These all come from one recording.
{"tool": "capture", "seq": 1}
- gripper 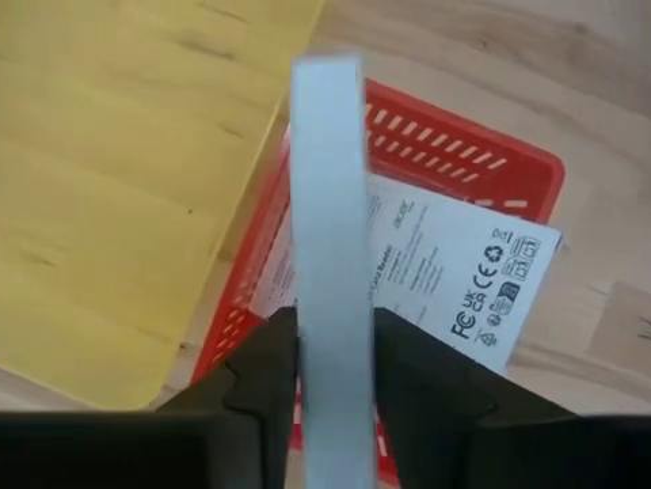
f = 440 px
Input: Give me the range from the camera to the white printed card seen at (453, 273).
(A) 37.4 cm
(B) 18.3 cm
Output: (B)
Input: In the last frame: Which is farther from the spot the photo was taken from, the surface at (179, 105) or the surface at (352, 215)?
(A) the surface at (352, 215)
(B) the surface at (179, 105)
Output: (B)
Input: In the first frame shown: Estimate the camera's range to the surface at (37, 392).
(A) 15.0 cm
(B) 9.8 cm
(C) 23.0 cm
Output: (C)
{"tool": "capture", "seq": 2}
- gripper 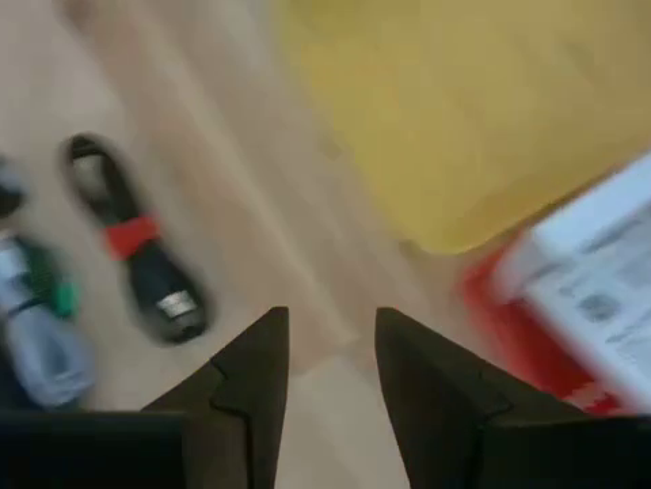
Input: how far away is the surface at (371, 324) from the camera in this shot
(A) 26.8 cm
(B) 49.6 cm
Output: (A)
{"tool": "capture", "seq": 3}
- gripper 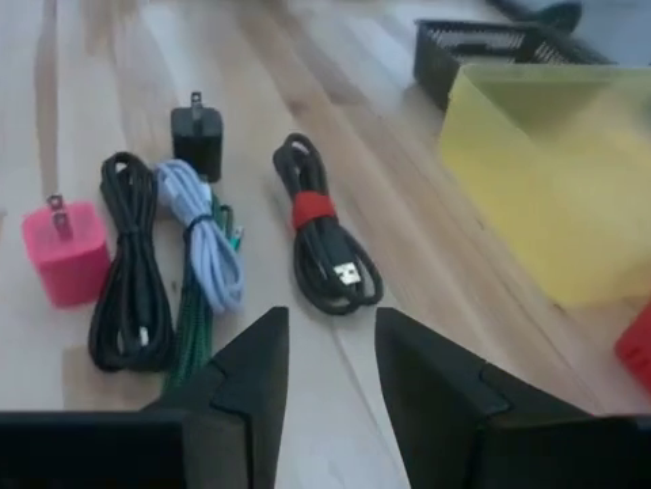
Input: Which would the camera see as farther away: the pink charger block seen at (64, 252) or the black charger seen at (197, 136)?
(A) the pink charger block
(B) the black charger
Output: (B)
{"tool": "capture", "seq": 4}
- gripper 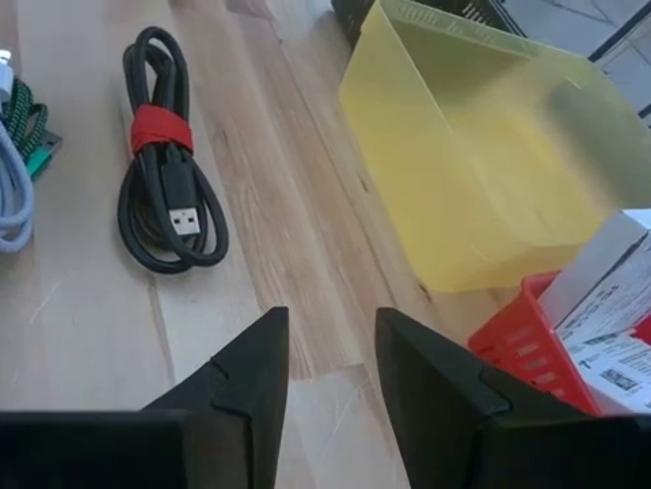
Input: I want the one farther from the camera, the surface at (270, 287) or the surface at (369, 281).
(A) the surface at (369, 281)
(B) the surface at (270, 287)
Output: (A)
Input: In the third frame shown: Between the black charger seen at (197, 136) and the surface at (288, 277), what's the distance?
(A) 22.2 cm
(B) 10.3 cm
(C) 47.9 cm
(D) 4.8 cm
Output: (B)
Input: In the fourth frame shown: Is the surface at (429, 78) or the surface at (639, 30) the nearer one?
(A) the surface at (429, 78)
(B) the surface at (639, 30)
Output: (A)
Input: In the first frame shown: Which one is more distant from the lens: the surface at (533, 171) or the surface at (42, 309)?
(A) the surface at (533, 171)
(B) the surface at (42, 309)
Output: (B)
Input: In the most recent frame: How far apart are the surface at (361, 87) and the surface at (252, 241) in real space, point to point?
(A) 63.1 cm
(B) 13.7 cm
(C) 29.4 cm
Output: (B)
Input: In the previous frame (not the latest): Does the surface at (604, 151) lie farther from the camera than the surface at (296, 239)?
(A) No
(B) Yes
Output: (B)
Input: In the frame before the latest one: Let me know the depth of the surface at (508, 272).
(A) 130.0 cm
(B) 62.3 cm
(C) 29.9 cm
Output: (C)
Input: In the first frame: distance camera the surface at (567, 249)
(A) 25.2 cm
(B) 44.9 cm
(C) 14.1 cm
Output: (A)
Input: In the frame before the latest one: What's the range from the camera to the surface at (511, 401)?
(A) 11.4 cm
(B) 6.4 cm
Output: (B)
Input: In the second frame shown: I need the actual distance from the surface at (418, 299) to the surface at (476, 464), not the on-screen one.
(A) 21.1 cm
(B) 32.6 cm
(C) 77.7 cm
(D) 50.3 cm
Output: (A)
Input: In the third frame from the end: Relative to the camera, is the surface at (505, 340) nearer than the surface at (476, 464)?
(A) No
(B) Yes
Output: (A)
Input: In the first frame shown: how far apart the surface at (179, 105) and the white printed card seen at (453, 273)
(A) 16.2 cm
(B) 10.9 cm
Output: (A)
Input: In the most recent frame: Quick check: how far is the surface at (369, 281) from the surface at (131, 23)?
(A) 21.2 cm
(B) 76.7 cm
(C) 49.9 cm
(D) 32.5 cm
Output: (A)
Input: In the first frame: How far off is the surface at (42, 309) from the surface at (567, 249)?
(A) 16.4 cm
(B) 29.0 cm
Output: (B)
